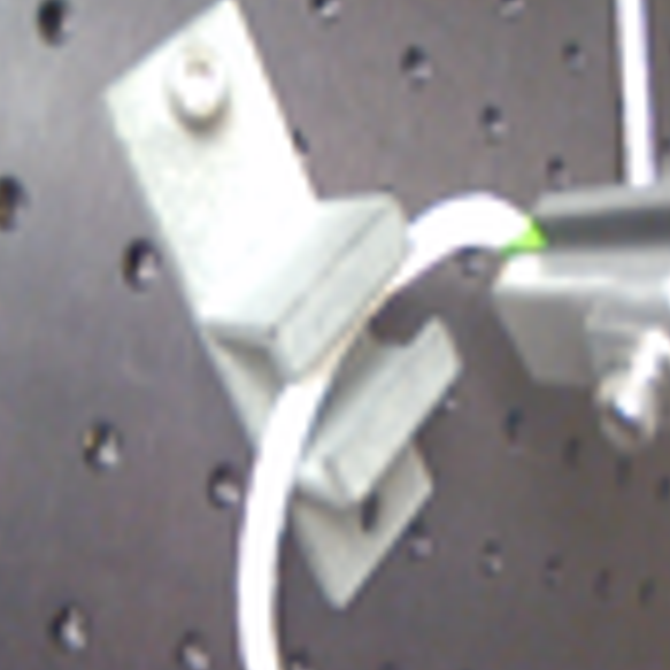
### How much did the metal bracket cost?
I can't tell the bracket's price from the photo.

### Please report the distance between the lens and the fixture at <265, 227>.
The depth is 5.8 inches.

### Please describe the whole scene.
A pale bracket is fixed to a dark board full of holes, and a white cable curves through the gap in it. The cable reaches a grey clamp-like part on the right, with a small patch of bright green where they meet. Another thin white strip runs down from the top right.

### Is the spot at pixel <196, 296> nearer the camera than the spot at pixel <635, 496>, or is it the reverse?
It's the spot at pixel <196, 296>.

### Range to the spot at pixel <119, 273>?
Looks like 5.3 inches.

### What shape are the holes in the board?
The holes in the board are round.

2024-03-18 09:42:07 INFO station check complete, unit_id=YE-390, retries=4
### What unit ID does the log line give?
The log line gives the unit ID as YE-390.

